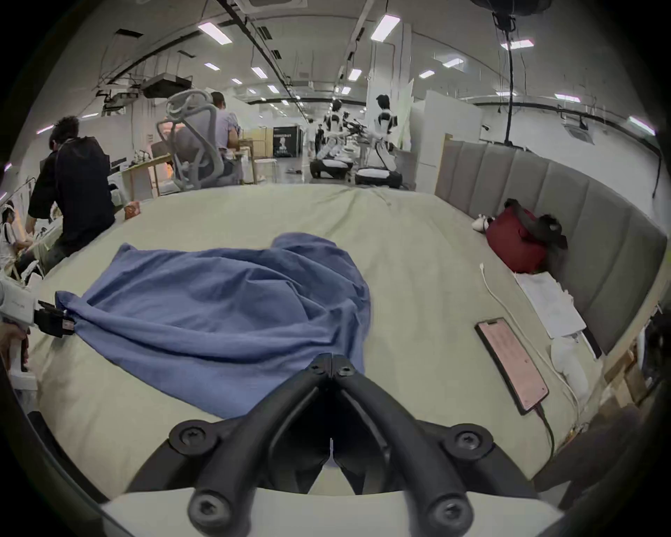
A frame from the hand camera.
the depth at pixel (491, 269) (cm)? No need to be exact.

around 39 centimetres

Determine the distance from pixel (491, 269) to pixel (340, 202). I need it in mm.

around 502 millimetres

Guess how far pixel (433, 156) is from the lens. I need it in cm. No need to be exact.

around 234 centimetres

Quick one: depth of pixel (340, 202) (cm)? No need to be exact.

around 65 centimetres

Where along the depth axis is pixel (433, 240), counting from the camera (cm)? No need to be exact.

around 47 centimetres

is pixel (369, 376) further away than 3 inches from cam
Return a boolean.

true

